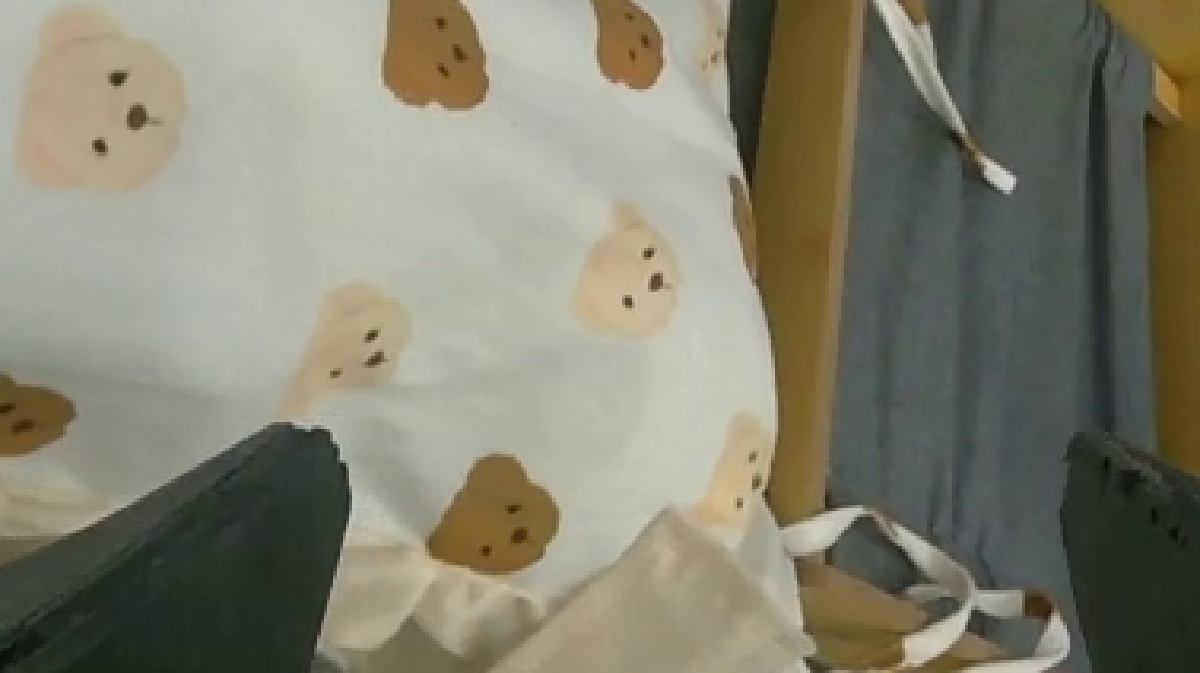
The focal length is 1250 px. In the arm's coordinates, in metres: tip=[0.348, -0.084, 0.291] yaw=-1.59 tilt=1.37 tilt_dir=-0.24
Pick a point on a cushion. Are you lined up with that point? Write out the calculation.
Cushion: pixel (188, 11)
Spot straight below the gripper: (208, 583)
Offset right in the picture ≈ -0.021 m
Offset up in the picture ≈ 0.119 m
Picture right, in the arm's axes = (cos(yaw), sin(yaw)) = (cos(-1.59), sin(-1.59)) = (-0.019, -1.000)
Picture up, in the arm's axes = (-sin(yaw), cos(yaw)) = (1.000, -0.019)
Move = offset right × picture right + offset up × picture up = -0.021 × (-0.019, -1.000) + 0.119 × (1.000, -0.019) = (0.119, 0.019) m
New position = tip + move = (0.348, -0.084) + (0.119, 0.019) = (0.467, -0.065) m
Distance to move = √(0.119² + 0.019²) = 0.121 m
Lined up (within 0.02 m)? 0.121 ≥ 0.02, so no
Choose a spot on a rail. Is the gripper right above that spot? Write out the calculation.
Rail: pixel (820, 103)
Spot straight below the gripper: (208, 583)
Offset right in the picture ≈ 0.274 m
Offset up in the picture ≈ 0.253 m
Picture right, in the arm's axes = (cos(yaw), sin(yaw)) = (cos(-1.59), sin(-1.59)) = (-0.019, -1.000)
Picture up, in the arm's axes = (-sin(yaw), cos(yaw)) = (1.000, -0.019)
Move = offset right × picture right + offset up × picture up = 0.274 × (-0.019, -1.000) + 0.253 × (1.000, -0.019) = (0.248, -0.279) m
New position = tip + move = (0.348, -0.084) + (0.248, -0.279) = (0.596, -0.363) m
Distance to move = √(0.248² + (-0.279)²) = 0.373 m
Lined up (within 0.02 m)? 0.373 ≥ 0.02, so no
